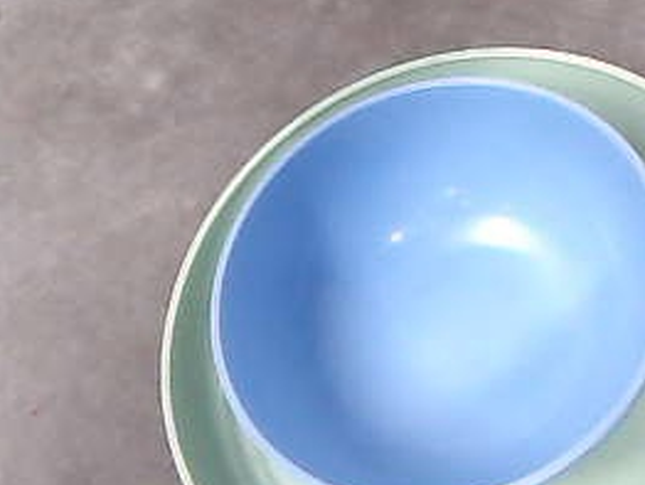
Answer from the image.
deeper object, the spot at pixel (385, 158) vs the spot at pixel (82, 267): The spot at pixel (82, 267)
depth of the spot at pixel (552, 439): 33.3 centimeters
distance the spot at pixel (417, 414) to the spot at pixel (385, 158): 8.6 centimeters
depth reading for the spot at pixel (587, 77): 37.4 centimeters
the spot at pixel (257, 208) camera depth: 35.7 centimeters
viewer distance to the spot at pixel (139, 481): 39.3 centimeters
